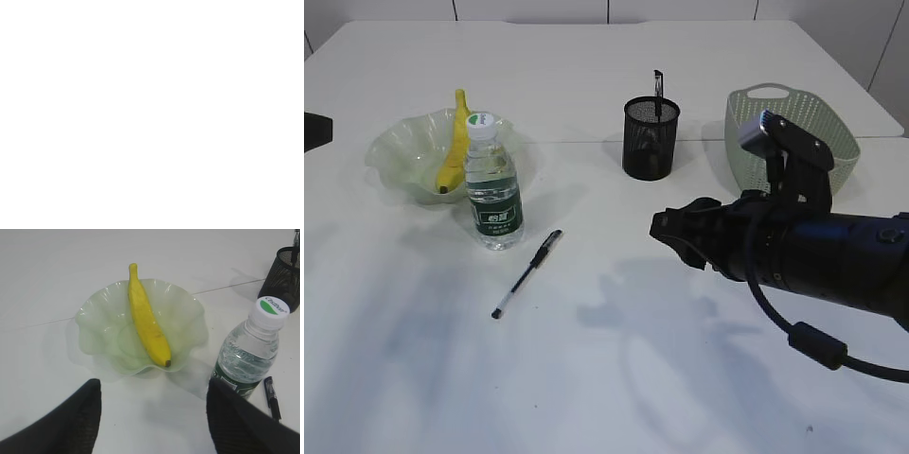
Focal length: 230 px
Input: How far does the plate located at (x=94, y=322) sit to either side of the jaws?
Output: left: 10.1 centimetres
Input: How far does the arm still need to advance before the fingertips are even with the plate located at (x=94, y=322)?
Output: 28.1 centimetres
